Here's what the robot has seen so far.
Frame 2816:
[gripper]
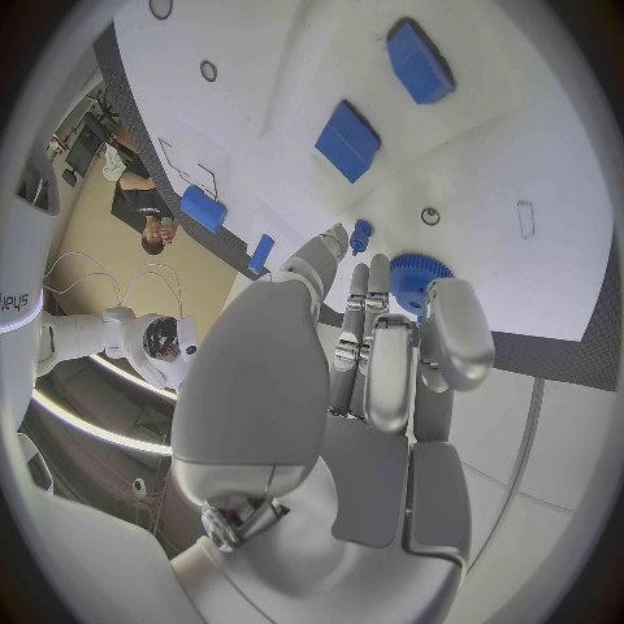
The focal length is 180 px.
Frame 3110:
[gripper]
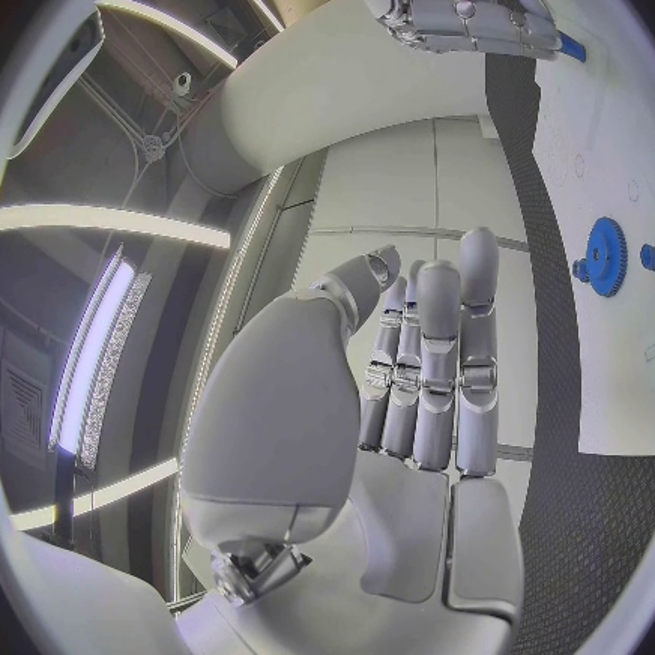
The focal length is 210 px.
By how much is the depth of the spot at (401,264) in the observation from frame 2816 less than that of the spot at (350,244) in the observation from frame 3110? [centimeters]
104.9 cm
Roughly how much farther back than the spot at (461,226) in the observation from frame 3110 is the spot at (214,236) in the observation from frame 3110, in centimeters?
30.4 cm
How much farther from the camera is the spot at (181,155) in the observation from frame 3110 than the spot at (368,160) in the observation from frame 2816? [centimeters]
117.7 cm
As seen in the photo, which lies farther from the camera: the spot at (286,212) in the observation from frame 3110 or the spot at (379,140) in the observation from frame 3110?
The spot at (286,212) in the observation from frame 3110
